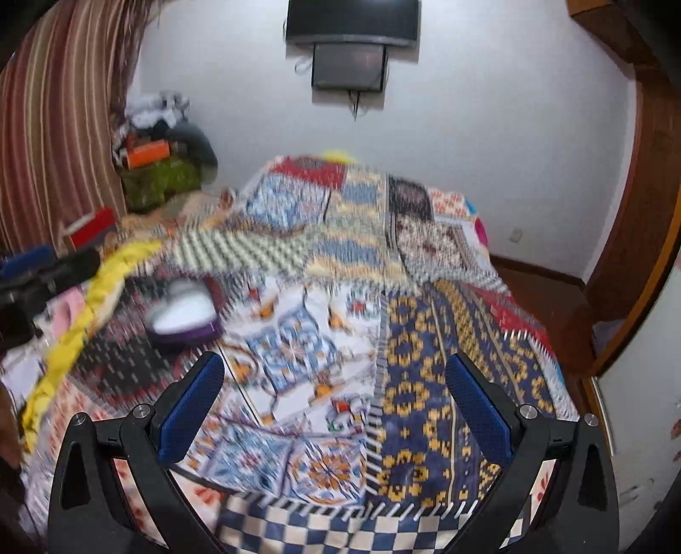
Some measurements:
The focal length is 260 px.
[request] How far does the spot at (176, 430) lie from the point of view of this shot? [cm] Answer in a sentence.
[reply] In this image, the depth of the spot at (176, 430) is roughly 6.2 cm.
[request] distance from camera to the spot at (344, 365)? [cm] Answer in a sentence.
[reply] Along the camera's viewing axis, the spot at (344, 365) is 27.4 cm out.
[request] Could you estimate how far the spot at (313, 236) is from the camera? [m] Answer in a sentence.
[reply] The range from the camera to the spot at (313, 236) is 0.523 m.
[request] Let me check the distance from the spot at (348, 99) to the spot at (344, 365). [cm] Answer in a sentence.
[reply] Between the spot at (348, 99) and the spot at (344, 365), the distance is 147.7 cm.
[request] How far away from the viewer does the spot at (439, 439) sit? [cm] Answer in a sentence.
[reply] Along the camera's viewing axis, the spot at (439, 439) is 15.7 cm out.
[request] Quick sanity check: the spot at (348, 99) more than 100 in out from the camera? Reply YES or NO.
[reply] NO
